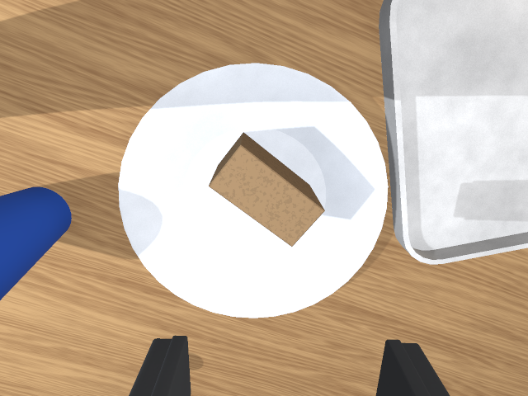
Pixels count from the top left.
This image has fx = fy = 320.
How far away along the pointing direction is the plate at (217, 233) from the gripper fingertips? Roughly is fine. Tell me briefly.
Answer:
Estimated 18 cm.
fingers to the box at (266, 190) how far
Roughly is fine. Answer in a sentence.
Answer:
It measures 12 cm.
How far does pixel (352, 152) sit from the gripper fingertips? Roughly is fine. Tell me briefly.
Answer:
My estimate: 19 cm.
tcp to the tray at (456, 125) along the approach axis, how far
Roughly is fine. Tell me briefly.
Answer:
Looks like 19 cm.
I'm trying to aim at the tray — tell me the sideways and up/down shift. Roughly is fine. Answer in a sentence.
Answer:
16 cm right and 6 cm up should do it.
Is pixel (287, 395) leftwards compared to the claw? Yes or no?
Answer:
no
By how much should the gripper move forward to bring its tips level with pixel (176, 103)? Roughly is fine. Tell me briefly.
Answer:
Approx. 16 cm.
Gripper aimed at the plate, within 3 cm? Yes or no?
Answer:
no
